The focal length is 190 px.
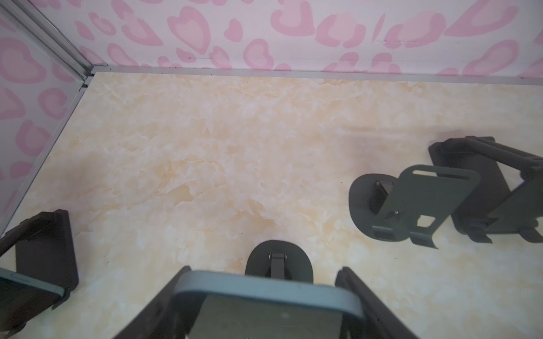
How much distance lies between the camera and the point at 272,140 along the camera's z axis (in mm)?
299

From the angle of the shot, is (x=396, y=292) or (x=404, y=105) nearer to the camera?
(x=396, y=292)

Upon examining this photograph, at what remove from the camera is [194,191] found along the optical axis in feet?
0.922

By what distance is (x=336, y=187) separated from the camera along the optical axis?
26.3cm

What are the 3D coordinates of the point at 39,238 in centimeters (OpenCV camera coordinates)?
(-31.7, 9.0, 26.7)

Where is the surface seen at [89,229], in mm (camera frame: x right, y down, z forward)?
(-254, 81, 276)

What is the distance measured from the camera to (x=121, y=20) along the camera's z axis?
335 mm

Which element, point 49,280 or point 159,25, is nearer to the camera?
point 49,280

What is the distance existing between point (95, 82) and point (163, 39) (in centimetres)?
17.2

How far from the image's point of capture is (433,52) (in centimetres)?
30.5

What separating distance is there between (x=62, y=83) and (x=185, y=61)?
278 mm

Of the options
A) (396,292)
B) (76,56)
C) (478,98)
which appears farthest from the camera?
(76,56)

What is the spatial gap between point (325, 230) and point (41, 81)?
0.592 meters

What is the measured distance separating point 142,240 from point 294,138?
25.7 centimetres

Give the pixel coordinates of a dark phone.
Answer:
(264, 296)

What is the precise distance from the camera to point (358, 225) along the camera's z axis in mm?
242

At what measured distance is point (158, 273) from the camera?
0.245 meters

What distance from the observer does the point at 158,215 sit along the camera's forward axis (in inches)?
10.77
